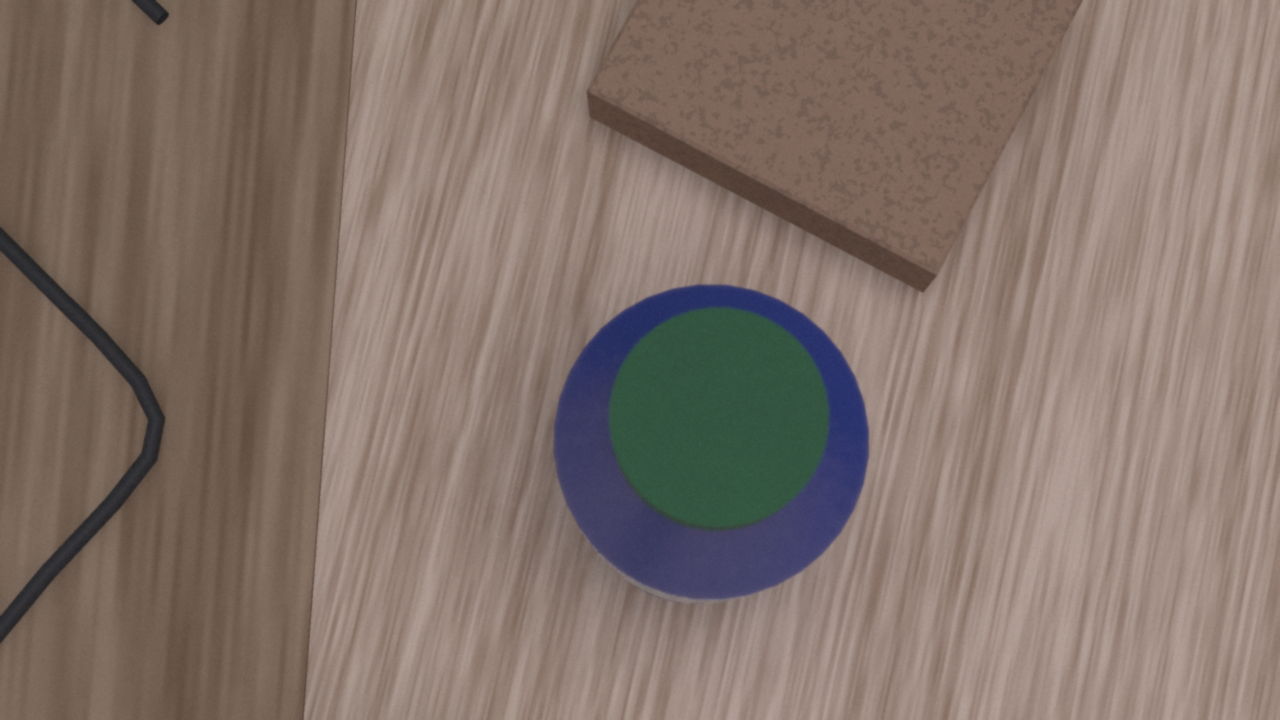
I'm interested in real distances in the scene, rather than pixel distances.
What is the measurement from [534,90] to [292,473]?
0.089 metres

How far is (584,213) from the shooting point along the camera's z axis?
1.340 ft

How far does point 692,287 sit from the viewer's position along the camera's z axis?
1.053 ft

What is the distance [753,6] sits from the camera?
0.391 m

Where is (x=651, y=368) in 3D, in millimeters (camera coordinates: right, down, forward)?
(2, 1, 283)

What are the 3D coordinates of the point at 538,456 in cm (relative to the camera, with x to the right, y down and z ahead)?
(-2.0, 1.9, 40.3)

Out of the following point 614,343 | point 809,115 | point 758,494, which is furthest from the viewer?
point 809,115

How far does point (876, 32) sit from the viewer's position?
0.390 m

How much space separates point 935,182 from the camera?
1.268ft

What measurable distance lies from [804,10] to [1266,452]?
123mm

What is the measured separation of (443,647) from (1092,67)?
0.171 metres

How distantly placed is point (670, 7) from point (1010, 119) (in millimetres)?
67

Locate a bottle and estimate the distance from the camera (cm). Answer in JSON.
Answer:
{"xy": [710, 443], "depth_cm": 28.2}

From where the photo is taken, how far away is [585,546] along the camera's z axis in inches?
15.76

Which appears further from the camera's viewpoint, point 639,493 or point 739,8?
point 739,8

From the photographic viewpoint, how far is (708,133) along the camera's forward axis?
388mm

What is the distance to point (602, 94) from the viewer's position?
15.32 inches

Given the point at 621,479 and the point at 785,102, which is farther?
the point at 785,102
